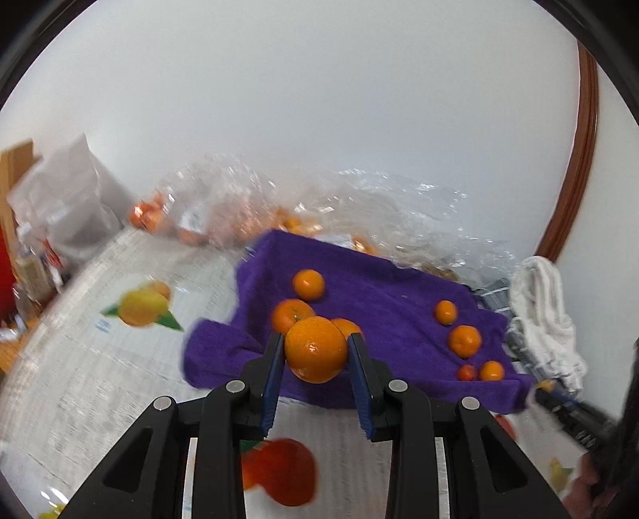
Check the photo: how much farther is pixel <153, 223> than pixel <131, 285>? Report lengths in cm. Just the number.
7.4
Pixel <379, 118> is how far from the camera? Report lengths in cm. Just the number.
34.2
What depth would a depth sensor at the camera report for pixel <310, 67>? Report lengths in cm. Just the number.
28.9
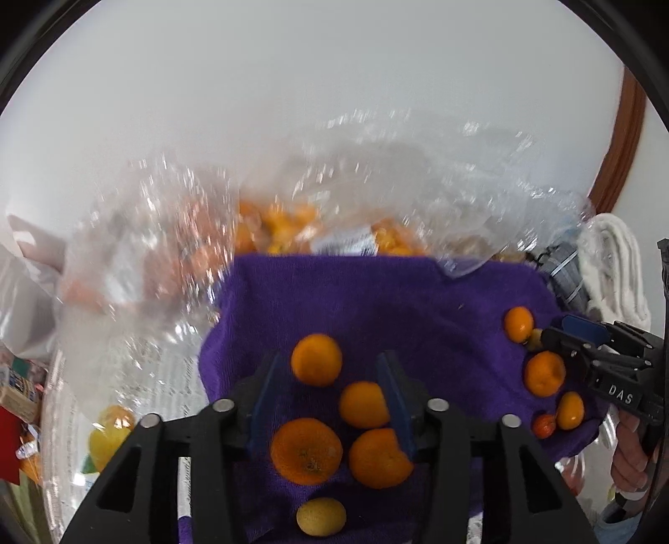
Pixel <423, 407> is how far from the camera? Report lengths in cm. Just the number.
7.5
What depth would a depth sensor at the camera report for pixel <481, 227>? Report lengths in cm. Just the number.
23.5
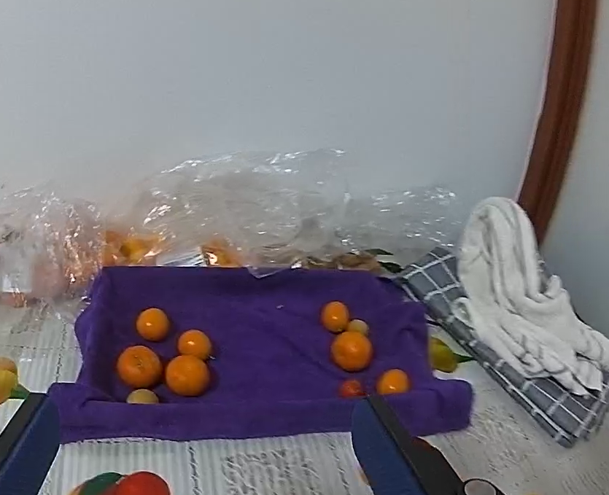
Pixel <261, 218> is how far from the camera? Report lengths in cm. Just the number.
56.8
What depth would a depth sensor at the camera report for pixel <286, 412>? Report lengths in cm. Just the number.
36.5
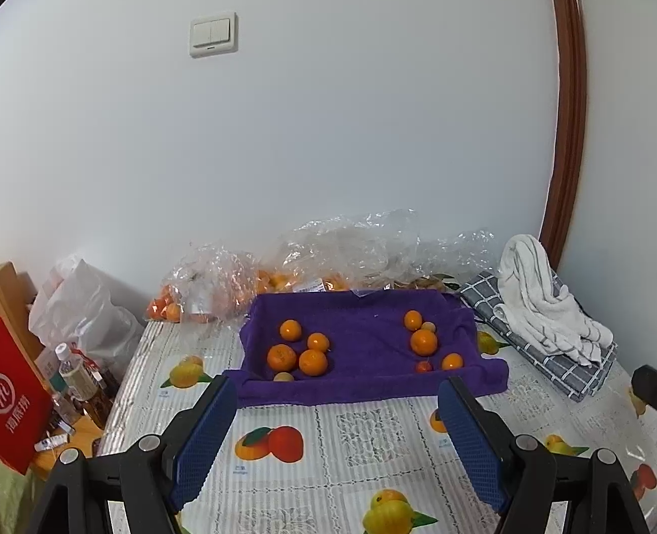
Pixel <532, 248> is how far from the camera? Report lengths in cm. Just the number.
47.8
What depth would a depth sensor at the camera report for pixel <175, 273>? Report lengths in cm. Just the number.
51.8
